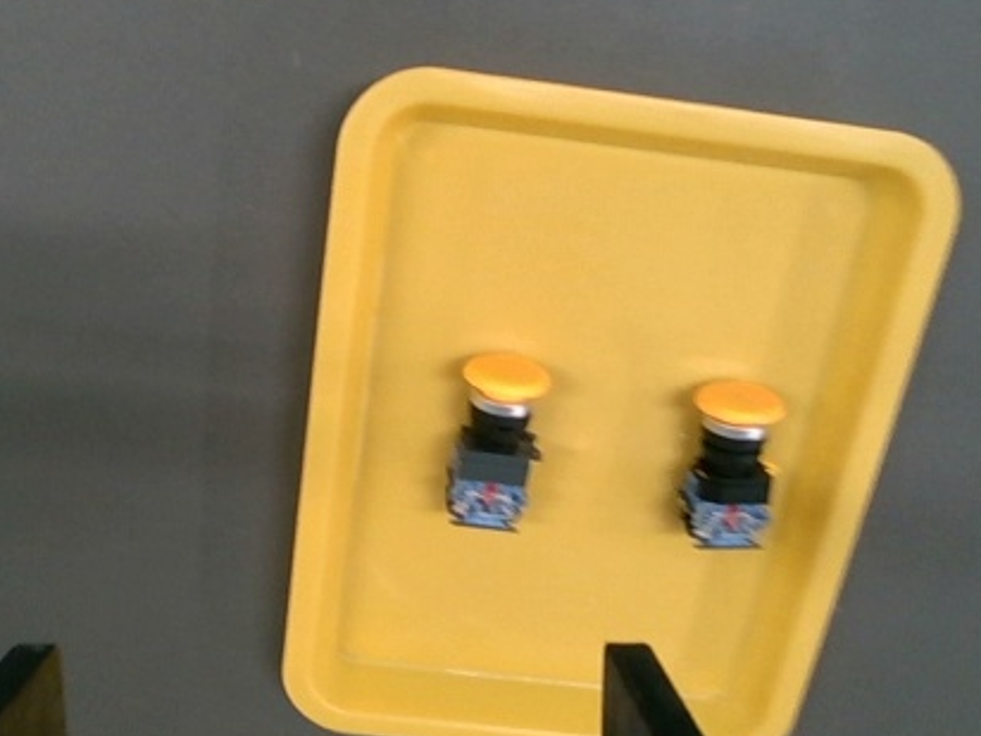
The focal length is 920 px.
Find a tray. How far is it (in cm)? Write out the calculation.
Position in the image: (382, 253)
Edge pixels: (310, 392), (881, 455)
Span in pixels = √((881 - 310)² + (455 - 392)²) = 574 px
Physical span ≈ 26.7 cm
Depth = focal length · physical span / span in pixels = 920 · 26.7 / 574 = 42.8 cm
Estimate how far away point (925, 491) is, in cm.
46.5
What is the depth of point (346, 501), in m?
0.462
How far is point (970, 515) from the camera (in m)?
0.468
